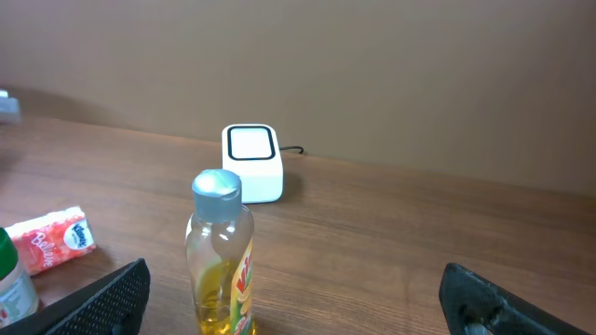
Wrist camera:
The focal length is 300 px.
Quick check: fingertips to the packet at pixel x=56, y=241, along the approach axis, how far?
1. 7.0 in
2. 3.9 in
1. 7.0 in
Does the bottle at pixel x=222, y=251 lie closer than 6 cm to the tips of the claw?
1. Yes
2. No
2. No
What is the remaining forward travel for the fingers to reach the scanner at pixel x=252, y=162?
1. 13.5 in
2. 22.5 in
1. 13.5 in
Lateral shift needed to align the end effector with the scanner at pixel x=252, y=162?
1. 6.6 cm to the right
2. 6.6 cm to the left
2. 6.6 cm to the left
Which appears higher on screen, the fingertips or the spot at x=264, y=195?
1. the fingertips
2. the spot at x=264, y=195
2. the spot at x=264, y=195
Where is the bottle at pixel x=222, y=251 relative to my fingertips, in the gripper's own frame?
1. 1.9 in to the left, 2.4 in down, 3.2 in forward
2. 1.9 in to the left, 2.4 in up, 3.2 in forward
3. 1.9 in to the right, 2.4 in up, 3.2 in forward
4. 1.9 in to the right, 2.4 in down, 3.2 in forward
1. 1.9 in to the left, 2.4 in down, 3.2 in forward
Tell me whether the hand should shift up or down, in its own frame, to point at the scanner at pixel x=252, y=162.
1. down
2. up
1. down
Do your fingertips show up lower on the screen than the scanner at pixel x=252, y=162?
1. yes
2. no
1. yes
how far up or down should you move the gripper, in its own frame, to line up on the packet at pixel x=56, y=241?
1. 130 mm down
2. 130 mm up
1. 130 mm down
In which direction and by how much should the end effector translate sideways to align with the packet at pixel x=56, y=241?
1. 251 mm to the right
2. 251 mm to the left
2. 251 mm to the left
